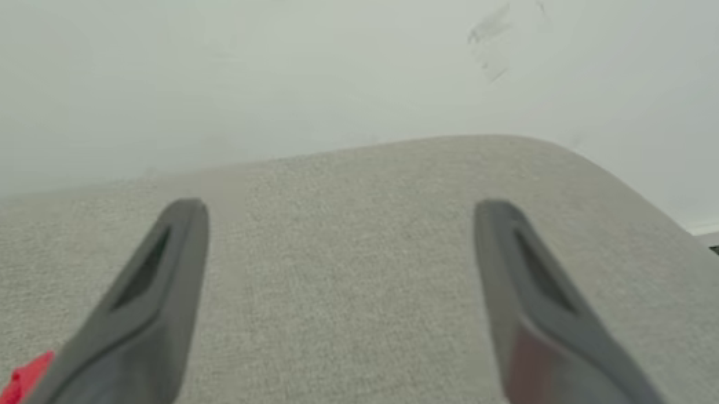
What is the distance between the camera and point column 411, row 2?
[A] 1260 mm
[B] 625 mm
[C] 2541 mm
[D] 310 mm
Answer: B
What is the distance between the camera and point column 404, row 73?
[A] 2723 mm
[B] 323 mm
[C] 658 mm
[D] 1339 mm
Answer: C
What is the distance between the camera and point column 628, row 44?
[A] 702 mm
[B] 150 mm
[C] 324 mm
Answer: A
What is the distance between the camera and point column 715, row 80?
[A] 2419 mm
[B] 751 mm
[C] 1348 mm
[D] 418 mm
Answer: B
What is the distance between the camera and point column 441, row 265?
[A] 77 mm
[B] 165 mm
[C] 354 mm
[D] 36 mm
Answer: C
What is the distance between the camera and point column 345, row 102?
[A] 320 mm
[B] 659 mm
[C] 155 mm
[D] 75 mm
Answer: B
